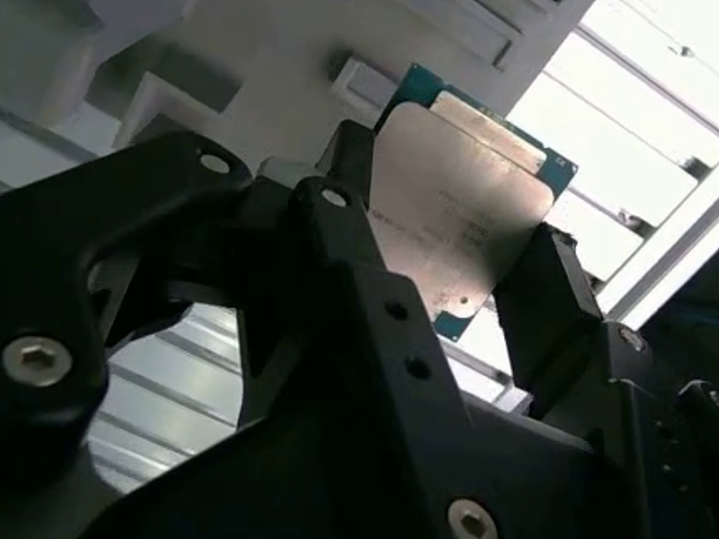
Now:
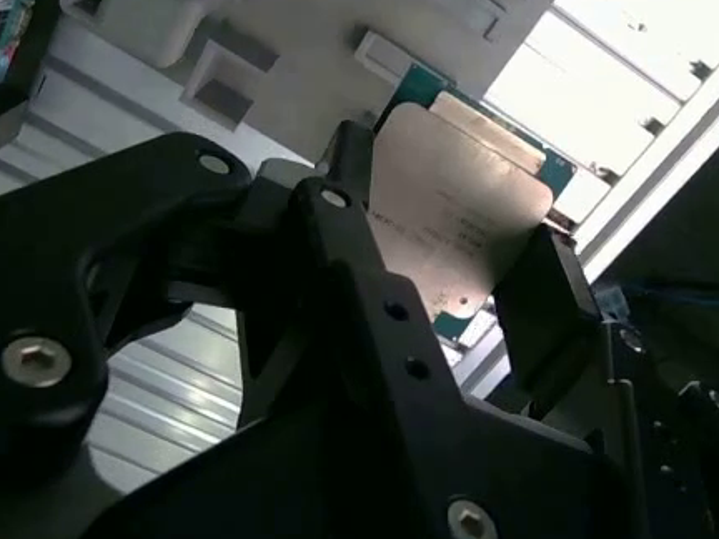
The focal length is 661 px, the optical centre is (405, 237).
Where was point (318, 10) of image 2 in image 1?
[288, 32]
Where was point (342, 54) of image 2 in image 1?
[317, 84]
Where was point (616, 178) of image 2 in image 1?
[649, 230]
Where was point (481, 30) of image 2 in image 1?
[490, 57]
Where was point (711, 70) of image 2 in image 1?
out of view
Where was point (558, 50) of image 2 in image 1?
[582, 79]
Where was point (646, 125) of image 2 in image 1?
[688, 167]
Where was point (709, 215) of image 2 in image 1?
out of view
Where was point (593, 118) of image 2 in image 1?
[624, 161]
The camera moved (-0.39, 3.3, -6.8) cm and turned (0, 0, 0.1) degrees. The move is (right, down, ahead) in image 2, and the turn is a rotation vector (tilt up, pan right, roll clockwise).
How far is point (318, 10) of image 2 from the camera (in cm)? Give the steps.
In image 1: (288, 32)
Lens distortion: small
Corrected for the turn = (288, 32) rotated by (0, 0, -0.1) degrees = (288, 32)
Shift in x = 288 − 318 = -30 px
Pixels from centre = 288 − 405 = -117 px
Depth = (focal length × move right − pixels from centre × move ahead) / shift = (661 × (-0.39) − (-117) × (-6.8)) / (-30) = (-257.79 − 795.6) / (-30) = -1053.39 / (-30) = 35.1 cm
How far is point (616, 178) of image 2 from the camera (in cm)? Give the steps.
In image 1: (649, 230)
Lens distortion: small
Corrected for the turn = (649, 230) rotated by (0, 0, -0.1) degrees = (649, 230)
Shift in y = 230 − 178 = 52 px
Pixels from centre = 230 − 237 = -7 px
Depth = (focal length × move down − pixels from centre × move ahead) / shift = (661 × 3.3 − (-7) × (-6.8)) / 52 = (2181.3 − 47.6) / 52 = 2133.7 / 52 = 41.0 cm
